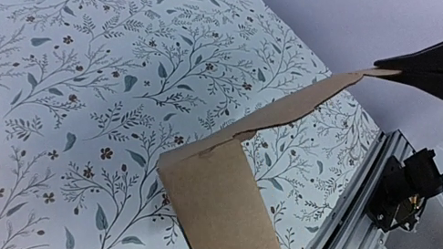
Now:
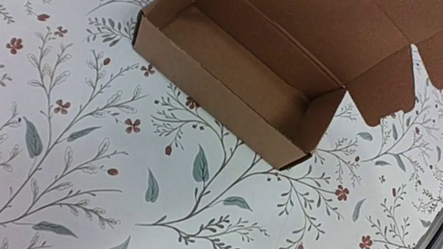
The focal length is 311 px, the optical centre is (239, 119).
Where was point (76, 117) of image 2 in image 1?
[9, 198]
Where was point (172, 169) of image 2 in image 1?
[81, 224]
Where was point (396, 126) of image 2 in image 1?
[269, 154]
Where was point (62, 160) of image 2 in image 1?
[6, 230]
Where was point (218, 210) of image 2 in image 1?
[119, 248]
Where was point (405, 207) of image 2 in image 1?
[286, 220]
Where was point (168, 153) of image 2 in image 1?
[76, 213]
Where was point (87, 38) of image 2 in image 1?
[6, 137]
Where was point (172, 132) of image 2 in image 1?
[77, 198]
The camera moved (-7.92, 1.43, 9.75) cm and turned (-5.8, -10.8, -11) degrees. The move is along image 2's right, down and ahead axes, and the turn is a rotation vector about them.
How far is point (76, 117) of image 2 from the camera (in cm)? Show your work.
Same point in image 1: (9, 198)
Lens distortion: too large to triangulate
Depth by eye ≈ 22.9 cm
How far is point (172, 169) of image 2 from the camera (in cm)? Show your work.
Same point in image 1: (81, 224)
Lens distortion: too large to triangulate
Depth by eye ≈ 24.8 cm
